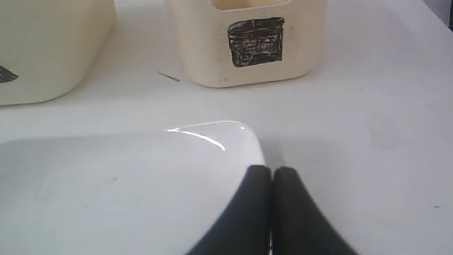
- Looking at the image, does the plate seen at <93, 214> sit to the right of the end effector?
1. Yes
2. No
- 2. No
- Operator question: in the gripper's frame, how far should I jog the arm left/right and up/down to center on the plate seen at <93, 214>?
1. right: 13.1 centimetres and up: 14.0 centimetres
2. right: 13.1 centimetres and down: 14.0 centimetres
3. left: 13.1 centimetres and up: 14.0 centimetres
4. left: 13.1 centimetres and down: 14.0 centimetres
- 4. left: 13.1 centimetres and down: 14.0 centimetres
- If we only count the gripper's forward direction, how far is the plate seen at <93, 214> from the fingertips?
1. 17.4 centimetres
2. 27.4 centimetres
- 1. 17.4 centimetres
